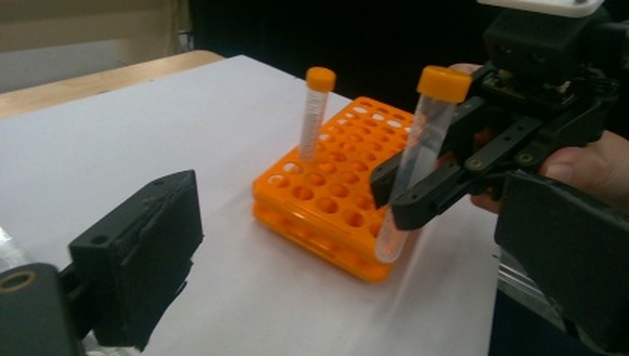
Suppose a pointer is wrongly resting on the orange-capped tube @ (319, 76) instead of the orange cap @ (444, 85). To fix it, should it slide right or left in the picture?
right
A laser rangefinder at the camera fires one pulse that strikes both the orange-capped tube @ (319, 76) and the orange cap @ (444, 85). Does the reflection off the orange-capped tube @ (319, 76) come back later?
yes
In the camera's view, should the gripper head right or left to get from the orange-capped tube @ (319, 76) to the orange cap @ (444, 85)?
right
